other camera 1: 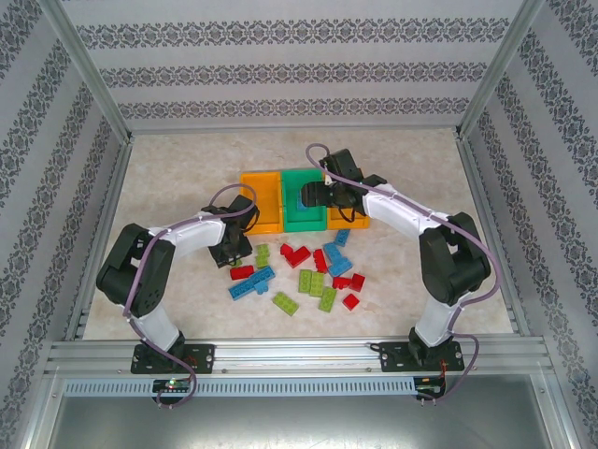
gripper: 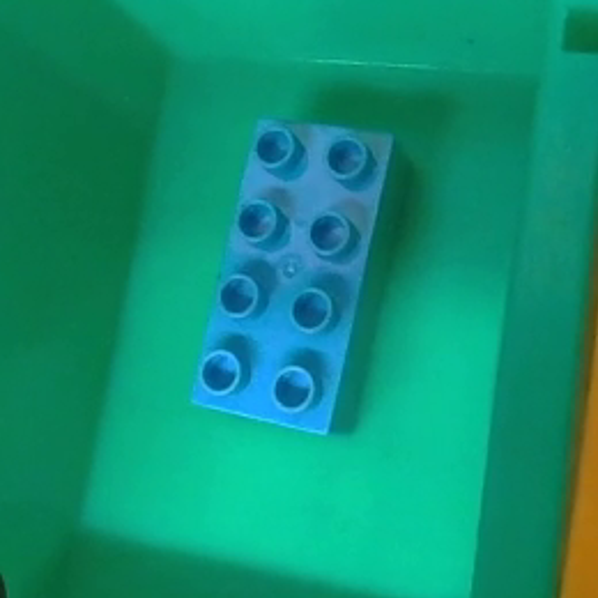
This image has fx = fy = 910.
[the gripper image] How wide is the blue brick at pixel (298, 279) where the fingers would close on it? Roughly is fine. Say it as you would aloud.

Three centimetres.

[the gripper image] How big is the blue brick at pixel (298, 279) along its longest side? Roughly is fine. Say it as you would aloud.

Six centimetres.

